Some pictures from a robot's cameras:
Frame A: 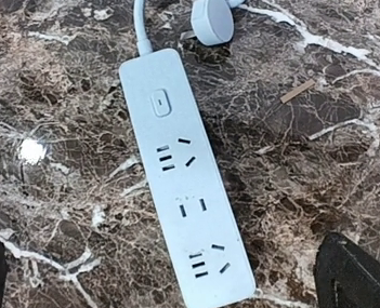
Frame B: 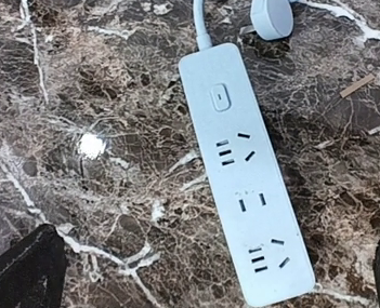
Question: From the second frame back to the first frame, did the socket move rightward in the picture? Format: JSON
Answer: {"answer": "no"}

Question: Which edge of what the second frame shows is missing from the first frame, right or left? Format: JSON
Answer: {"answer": "left"}

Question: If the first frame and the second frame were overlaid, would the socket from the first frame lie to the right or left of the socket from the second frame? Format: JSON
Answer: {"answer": "left"}

